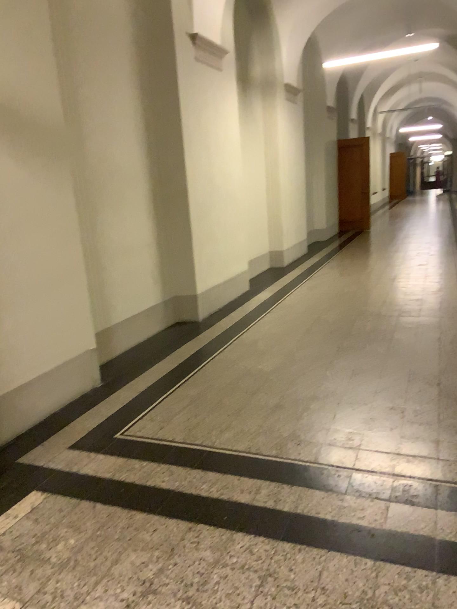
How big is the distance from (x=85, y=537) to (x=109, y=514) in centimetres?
17

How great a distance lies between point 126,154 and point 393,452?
3.55 metres

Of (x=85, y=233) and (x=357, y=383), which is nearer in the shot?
(x=357, y=383)

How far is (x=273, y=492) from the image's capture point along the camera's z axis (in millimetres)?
2451

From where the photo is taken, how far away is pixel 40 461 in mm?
2887

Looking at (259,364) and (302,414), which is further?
(259,364)

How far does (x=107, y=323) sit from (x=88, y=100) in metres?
1.92

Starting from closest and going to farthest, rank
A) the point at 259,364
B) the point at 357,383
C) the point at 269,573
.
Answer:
the point at 269,573 < the point at 357,383 < the point at 259,364

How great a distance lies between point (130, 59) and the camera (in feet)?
15.7

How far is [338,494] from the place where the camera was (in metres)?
2.40

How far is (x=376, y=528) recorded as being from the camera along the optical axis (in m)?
2.15

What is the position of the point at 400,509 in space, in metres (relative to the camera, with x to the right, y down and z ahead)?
(0.76, 0.92, 2.27)

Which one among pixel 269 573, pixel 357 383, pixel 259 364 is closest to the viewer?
pixel 269 573

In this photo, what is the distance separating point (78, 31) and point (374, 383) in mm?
3624

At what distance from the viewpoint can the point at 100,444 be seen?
119 inches

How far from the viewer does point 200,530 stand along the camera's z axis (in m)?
2.22

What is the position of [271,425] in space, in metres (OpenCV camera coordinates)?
(0.26, 0.76, 3.12)

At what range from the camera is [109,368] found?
4.34 metres

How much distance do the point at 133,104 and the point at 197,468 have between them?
3.61 m

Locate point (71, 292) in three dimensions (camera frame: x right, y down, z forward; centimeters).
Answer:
(-116, -7, 372)

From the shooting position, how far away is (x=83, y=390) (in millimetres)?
3875

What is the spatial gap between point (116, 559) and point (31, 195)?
7.52ft

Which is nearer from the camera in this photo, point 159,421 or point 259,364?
point 159,421
